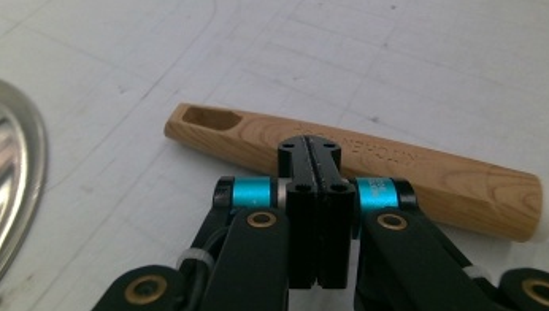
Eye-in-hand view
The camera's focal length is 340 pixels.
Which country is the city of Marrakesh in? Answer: Morocco
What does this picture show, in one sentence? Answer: It shows a black gripper in front of a wooden, handle-like object resting on a pale surface.
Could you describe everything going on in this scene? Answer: A black gripper with bright blue parts and brass-coloured joints reaches over a light, scuffed surface. Just beyond its closed tips lies a long brown wooden piece with a hollow near one end. Part of a shiny metal object with a curved rim shows at the left edge.
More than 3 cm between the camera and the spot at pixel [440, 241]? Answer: yes
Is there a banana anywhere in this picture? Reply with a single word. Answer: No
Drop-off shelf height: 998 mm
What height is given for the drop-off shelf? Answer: 998 mm
